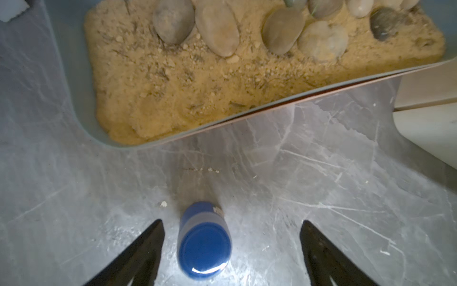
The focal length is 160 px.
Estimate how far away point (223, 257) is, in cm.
9.7
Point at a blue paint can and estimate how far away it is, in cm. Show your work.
Location: (203, 247)
Opposite edges: (177, 240), (231, 240)
Span in pixels = 231 - 177 = 54 px
Physical span ~ 3.2 cm
Depth = focal length * physical span / span in pixels = 160 * 3.2 / 54 = 9.5 cm
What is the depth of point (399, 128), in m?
0.164
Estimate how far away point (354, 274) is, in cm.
5.7
